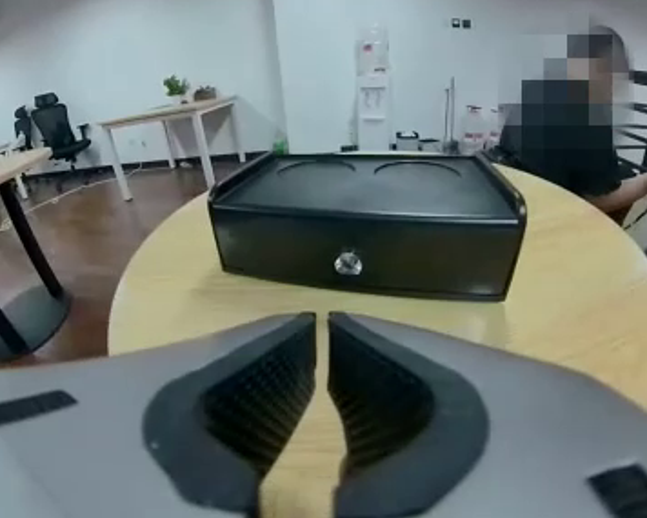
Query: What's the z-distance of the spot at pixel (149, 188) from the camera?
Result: Roughly 2.69 meters.
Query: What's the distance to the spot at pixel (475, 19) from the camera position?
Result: Roughly 2.04 meters.
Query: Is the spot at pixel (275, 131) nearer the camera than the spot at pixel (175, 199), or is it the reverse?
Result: The spot at pixel (175, 199).
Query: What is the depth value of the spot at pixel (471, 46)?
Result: Roughly 2.23 meters.
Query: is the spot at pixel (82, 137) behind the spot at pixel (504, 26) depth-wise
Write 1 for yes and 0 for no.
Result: 1
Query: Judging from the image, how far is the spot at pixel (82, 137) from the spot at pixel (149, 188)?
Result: Roughly 1.97 meters.
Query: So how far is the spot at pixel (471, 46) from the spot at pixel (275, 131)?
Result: Roughly 2.54 meters.
